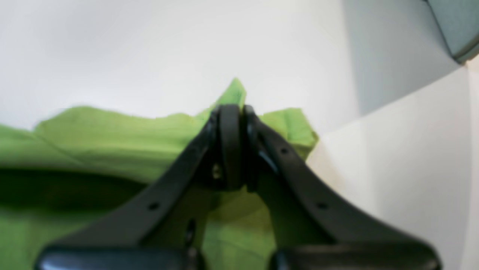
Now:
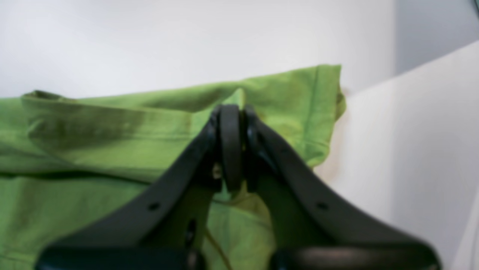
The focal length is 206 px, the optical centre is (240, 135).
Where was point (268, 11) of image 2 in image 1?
[247, 71]
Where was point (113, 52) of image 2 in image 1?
[120, 108]
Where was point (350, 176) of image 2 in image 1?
hidden
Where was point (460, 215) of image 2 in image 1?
[455, 242]
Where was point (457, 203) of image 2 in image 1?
[448, 228]
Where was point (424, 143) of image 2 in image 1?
[400, 170]
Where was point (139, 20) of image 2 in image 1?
[143, 83]
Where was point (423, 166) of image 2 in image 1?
[404, 193]
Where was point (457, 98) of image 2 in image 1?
[421, 129]
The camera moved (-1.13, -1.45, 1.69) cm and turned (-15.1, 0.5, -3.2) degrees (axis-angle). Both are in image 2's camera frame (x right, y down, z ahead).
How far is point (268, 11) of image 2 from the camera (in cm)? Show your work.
Same point in image 1: (247, 71)
Lens distortion: small
With the camera's turn undone = (247, 71) rotated by (15.1, -0.5, 3.2) degrees = (252, 5)
Disparity in x = 252 - 268 = -16 px
Pixels from centre = 252 - 240 = 12 px
Depth = (focal length * move right - pixels from centre * move ahead) / disparity = (206 * (-1.13) - 12 * 1.69) / (-16) = (-232.78 - 20.28) / (-16) = -253.06 / (-16) = 15.8 cm
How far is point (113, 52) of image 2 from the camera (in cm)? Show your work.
Same point in image 1: (120, 108)
Lens distortion: small
With the camera's turn undone = (120, 108) rotated by (15.1, -0.5, 3.2) degrees = (111, 42)
Disparity in y = 42 - 52 = -10 px
Pixels from centre = 42 - 135 = -93 px
Depth = (focal length * move down - pixels from centre * move ahead) / disparity = (206 * (-1.45) - (-93) * 1.69) / (-10) = (-298.7 - (-157.17)) / (-10) = -141.53 / (-10) = 14.2 cm
